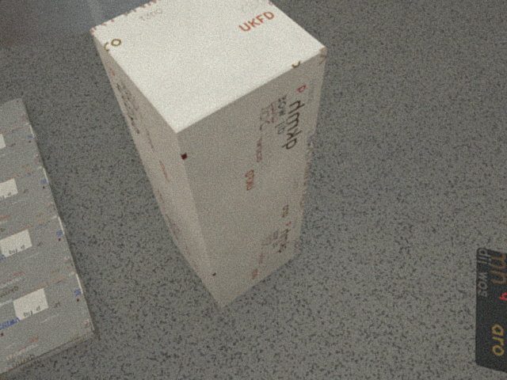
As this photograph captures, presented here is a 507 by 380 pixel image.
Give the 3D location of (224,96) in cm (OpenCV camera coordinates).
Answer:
(-1.0, -3.3, 16.2)

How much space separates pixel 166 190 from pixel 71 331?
0.443 feet

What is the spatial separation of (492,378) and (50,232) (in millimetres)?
321

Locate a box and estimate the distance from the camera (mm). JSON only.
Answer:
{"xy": [220, 127], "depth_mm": 169}

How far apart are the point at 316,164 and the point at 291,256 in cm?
8.9

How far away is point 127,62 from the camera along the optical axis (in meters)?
0.172

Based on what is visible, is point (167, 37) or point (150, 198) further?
point (150, 198)

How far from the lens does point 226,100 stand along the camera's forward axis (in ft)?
0.529

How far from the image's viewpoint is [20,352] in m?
0.297

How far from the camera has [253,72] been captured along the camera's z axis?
0.168 meters

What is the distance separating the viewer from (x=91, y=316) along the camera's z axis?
31.3 cm

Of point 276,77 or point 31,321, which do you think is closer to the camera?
point 276,77

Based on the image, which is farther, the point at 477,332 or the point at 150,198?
the point at 150,198

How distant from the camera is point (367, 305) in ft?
1.052

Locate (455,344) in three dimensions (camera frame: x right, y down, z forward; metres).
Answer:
(0.134, 0.103, 0.306)

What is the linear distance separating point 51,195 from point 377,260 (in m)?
0.255

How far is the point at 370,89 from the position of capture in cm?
42.7

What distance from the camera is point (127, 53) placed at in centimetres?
17.5
